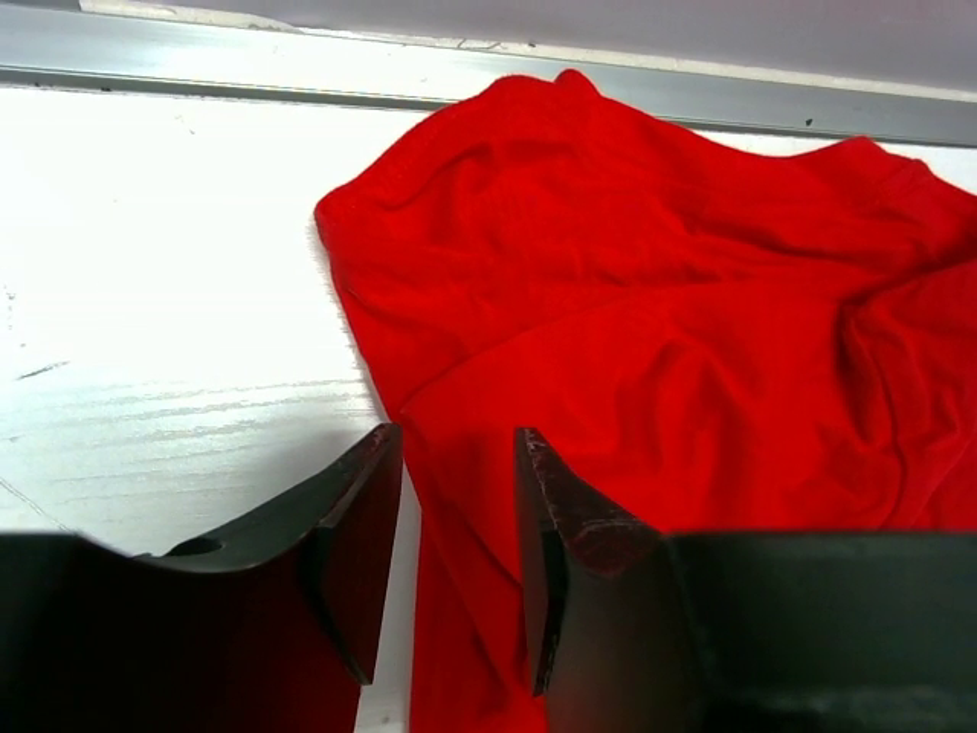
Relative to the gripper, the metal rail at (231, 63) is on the left.
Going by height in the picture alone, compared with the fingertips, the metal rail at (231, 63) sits higher.
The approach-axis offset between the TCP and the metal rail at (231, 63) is 116 mm.
